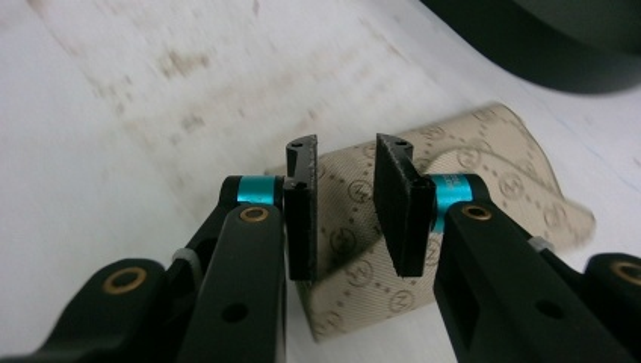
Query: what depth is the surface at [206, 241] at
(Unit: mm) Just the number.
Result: 77
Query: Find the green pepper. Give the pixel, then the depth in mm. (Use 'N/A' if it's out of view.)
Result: N/A
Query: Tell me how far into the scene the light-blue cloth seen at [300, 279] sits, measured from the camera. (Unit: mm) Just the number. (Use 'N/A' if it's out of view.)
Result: N/A
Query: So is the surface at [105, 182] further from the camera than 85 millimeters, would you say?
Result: Yes
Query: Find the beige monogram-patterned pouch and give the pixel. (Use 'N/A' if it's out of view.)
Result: [490, 173]
